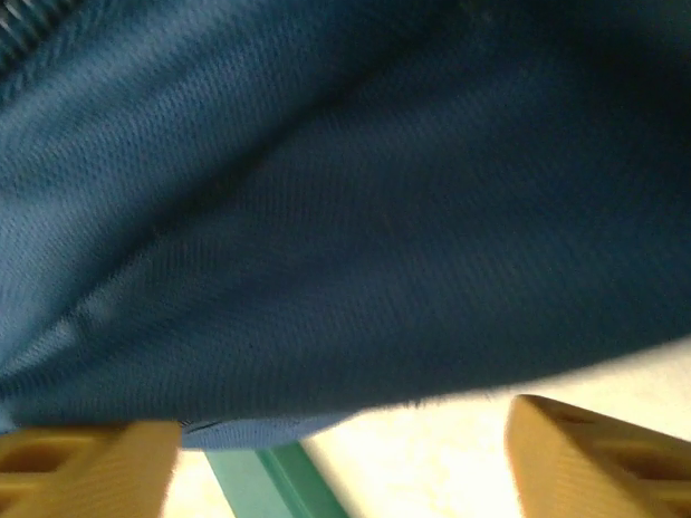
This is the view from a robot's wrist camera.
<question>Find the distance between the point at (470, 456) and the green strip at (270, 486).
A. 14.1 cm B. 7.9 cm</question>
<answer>A</answer>
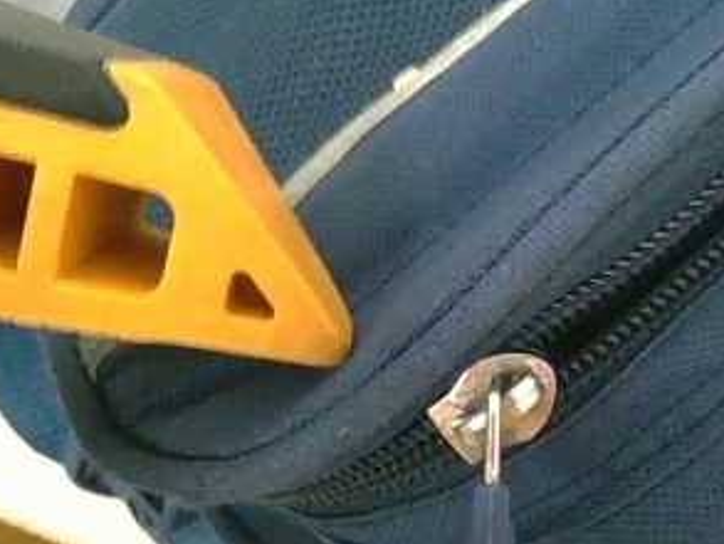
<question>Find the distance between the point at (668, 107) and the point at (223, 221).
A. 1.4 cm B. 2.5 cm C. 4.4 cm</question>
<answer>C</answer>
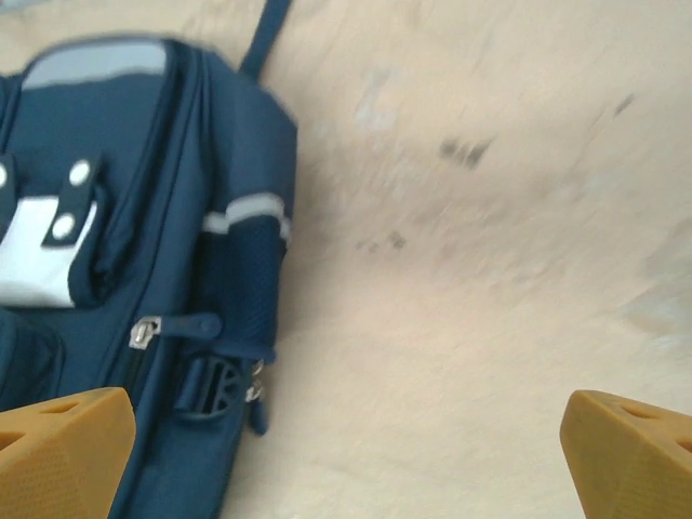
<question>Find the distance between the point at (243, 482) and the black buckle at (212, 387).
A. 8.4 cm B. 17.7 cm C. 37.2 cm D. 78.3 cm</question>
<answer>A</answer>
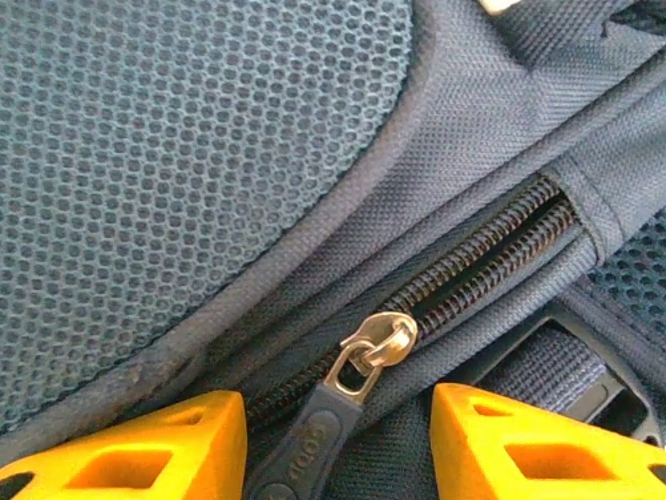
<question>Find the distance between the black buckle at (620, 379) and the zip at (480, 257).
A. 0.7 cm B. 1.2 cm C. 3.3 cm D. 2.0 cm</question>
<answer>C</answer>
